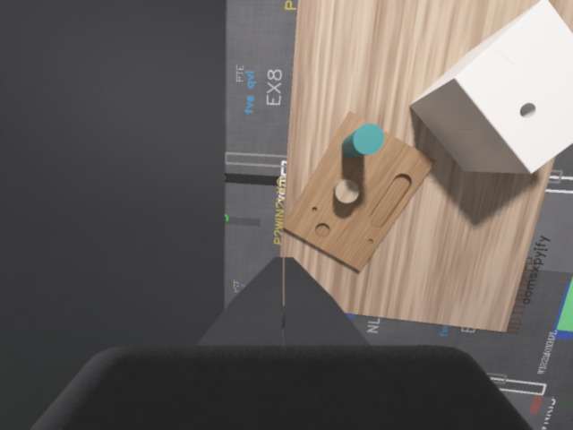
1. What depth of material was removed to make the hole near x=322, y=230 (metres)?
0.005
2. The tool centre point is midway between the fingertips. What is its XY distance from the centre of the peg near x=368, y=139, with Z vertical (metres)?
0.085
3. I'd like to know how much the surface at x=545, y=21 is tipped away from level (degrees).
0
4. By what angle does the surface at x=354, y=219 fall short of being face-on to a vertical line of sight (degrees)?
0
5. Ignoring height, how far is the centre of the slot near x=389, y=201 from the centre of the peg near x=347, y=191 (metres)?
0.043
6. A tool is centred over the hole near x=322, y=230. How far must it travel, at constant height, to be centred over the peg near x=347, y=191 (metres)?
0.043
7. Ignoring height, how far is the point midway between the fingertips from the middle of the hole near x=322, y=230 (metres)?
0.028
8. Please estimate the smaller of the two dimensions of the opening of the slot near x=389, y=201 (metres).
0.017
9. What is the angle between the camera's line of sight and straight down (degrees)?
13
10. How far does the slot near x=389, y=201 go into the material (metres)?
0.005
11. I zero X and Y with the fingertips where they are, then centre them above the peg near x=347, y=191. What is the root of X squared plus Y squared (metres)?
0.054
